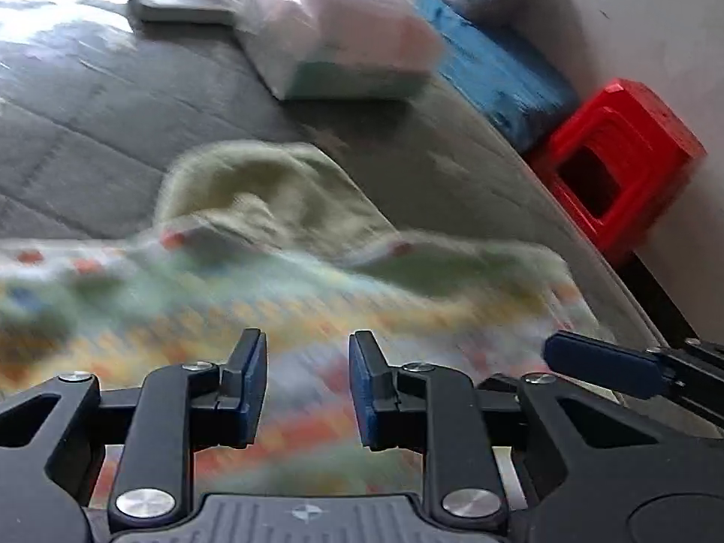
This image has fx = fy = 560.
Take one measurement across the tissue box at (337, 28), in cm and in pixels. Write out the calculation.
Actual size ~ 12.8 cm
Edge pixels: (236, 30), (431, 27)
Apparent size = sqrt((431 - 236)**2 + (30 - 27)**2) = 195 px
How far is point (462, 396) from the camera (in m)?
0.09
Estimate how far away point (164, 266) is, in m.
0.19
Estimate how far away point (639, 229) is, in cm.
124.3
